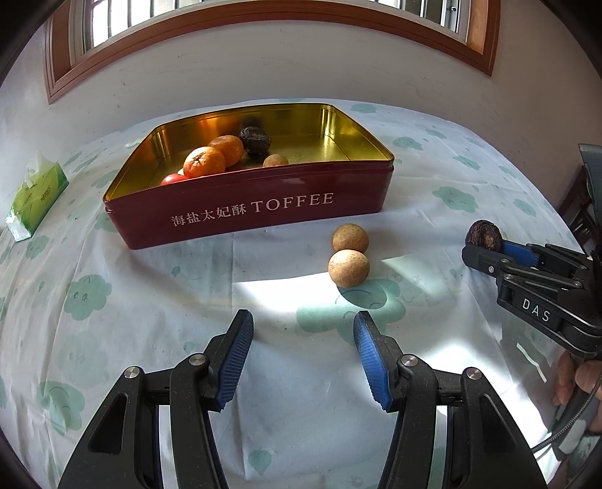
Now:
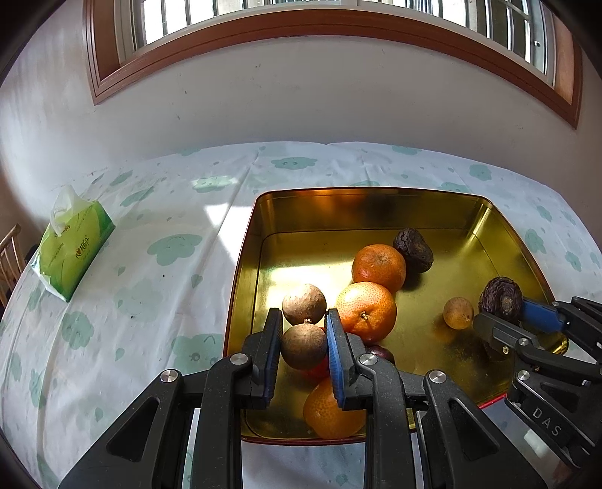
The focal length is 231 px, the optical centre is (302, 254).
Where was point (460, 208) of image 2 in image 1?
[308, 115]
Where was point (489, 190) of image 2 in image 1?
[367, 117]
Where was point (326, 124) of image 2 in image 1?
[235, 94]
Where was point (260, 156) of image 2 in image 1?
hidden
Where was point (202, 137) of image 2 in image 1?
[137, 119]
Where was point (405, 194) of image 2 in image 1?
[254, 110]
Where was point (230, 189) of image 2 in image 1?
hidden
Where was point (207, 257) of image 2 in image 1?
hidden
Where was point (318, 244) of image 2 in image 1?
hidden
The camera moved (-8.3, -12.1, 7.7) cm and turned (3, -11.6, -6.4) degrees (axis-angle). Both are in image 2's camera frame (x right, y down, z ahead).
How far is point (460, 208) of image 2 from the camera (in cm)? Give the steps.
In image 1: (308, 115)
Lens distortion: too large to triangulate
Estimated depth ≈ 19.6 cm
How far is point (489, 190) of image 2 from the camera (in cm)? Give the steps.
In image 1: (367, 117)
Lens distortion: too large to triangulate
Estimated depth ≈ 28.1 cm
